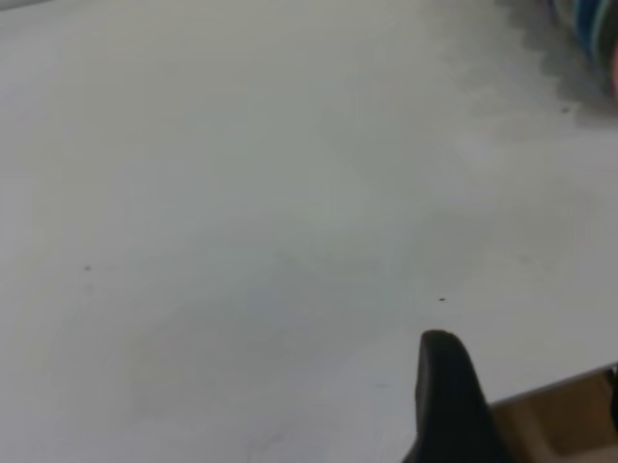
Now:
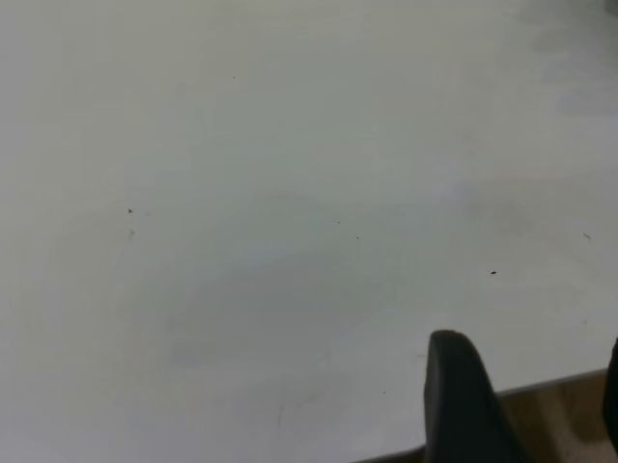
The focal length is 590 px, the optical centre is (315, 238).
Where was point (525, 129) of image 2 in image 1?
[454, 165]
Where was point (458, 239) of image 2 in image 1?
[398, 272]
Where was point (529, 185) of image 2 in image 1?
[461, 217]
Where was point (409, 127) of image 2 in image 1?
[347, 169]
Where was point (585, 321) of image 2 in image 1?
[521, 341]
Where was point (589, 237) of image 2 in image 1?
[519, 262]
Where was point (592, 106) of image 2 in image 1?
[514, 139]
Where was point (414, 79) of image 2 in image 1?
[349, 124]
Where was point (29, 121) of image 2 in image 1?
out of view
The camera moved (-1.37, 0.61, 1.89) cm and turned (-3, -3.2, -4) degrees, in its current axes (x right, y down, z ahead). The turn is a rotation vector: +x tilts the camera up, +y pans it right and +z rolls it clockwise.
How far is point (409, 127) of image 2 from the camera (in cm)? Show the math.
Same point in image 1: (347, 169)
Lens distortion: small
Corrected for the turn = (347, 169) rotated by (3, 3.2, 4) degrees = (386, 141)
Parallax in x = 386 - 409 = -23 px
Pixels from centre = 386 - 315 = 71 px
Depth = (focal length * move right - pixels from centre * move ahead) / parallax = (590 * (-1.37) - 71 * 1.89) / (-23) = (-808.3 - 134.19) / (-23) = -942.49 / (-23) = 41.0 cm
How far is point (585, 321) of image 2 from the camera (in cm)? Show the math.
Same point in image 1: (521, 341)
Lens distortion: small
Corrected for the turn = (521, 341) rotated by (3, 3.2, 4) degrees = (550, 327)
Parallax in x = 550 - 585 = -35 px
Pixels from centre = 550 - 315 = 235 px
Depth = (focal length * move right - pixels from centre * move ahead) / parallax = (590 * (-1.37) - 235 * 1.89) / (-35) = (-808.3 - 444.15) / (-35) = -1252.45 / (-35) = 35.8 cm
